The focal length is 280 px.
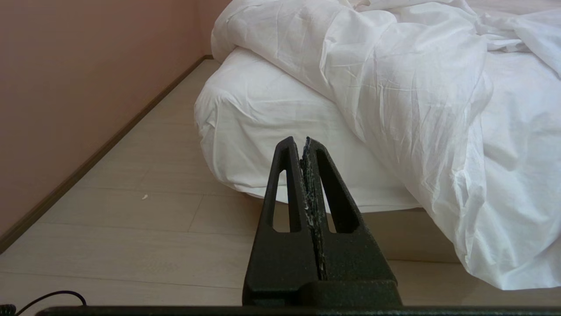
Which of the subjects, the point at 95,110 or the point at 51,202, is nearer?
the point at 51,202

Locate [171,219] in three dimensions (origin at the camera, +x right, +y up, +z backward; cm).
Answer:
(-40.8, -21.8, -104.2)

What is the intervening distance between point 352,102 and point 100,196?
42.28 inches

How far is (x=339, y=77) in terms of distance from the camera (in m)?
0.562

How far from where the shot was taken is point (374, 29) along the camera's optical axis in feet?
1.821

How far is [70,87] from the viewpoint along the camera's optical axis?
116.9 cm

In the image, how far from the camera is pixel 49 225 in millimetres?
1014

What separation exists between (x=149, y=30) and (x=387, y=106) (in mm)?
1764

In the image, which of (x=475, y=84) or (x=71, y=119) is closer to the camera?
(x=475, y=84)

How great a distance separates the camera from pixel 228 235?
0.982 meters

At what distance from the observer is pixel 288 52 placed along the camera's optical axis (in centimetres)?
65.3

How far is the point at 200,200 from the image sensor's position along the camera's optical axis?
1128 millimetres

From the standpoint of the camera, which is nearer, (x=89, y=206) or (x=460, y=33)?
(x=460, y=33)

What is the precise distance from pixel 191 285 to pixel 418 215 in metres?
0.656

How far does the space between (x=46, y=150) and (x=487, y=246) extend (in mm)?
1411

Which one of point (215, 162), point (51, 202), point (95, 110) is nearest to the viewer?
point (215, 162)

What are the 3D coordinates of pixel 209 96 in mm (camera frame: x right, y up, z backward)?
(-166, 142, -645)

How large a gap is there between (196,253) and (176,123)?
99.2cm

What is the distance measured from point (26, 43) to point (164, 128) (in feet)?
2.362

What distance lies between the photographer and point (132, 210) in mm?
1079

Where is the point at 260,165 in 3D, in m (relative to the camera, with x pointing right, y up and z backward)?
(-0.052, -0.014, -0.685)

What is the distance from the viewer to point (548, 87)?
55.7 centimetres

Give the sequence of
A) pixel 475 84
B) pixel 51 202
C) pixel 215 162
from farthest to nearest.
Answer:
1. pixel 51 202
2. pixel 215 162
3. pixel 475 84
